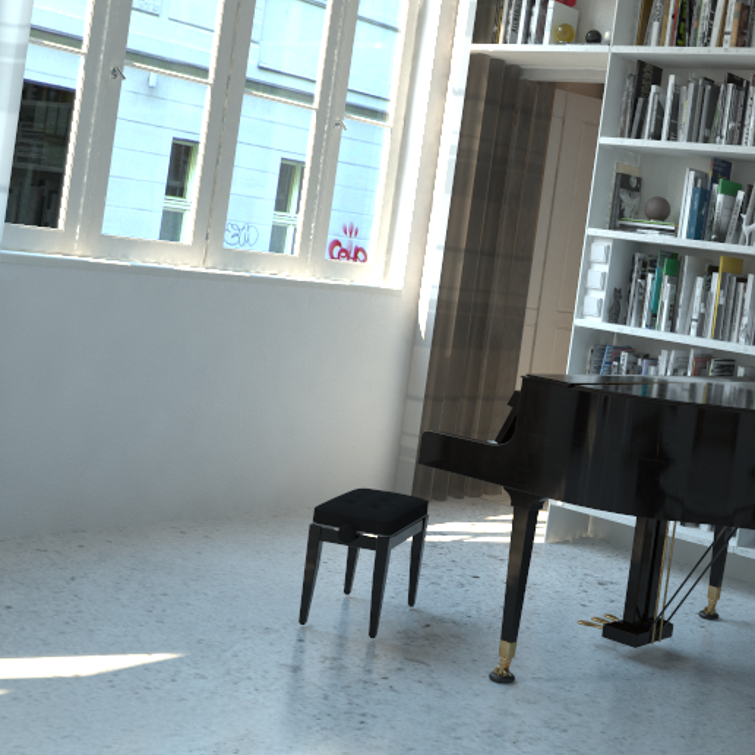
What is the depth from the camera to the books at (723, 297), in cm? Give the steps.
Edges: (733, 255), (717, 338)
Actual span parallel to the image plane ≈ 32.8 cm
Span in the image = √((733 - 717)² + (338 - 255)²) = 85 px
Focal length ≈ 1300 px
Distance from the camera = focal length · actual span / span in the image = 1300 · 32.8 / 85 = 501.6 cm
